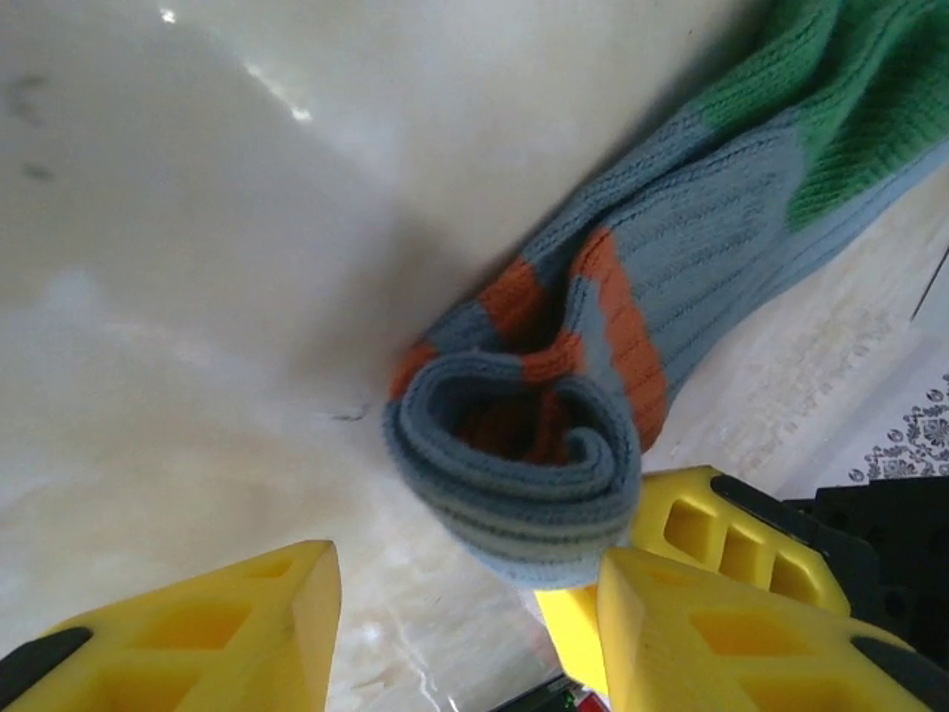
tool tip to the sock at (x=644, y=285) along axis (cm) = 3.2
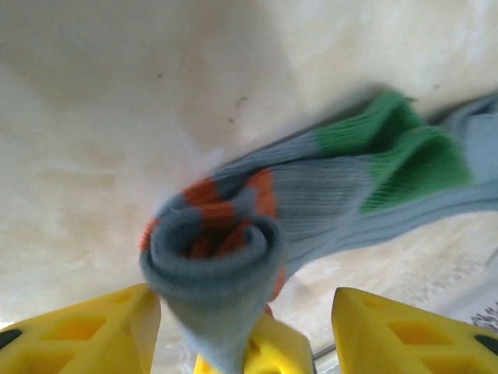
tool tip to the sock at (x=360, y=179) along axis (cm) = 3.1
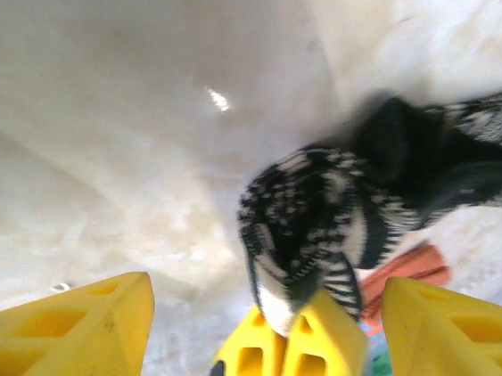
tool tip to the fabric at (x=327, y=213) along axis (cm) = 2.3
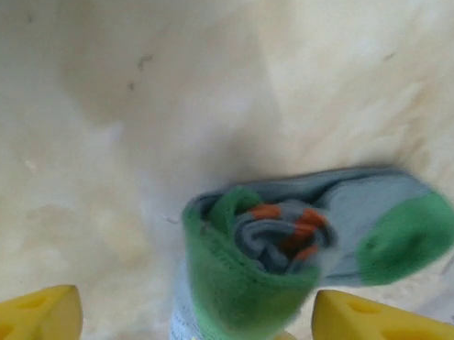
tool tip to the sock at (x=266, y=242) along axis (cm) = 2.1
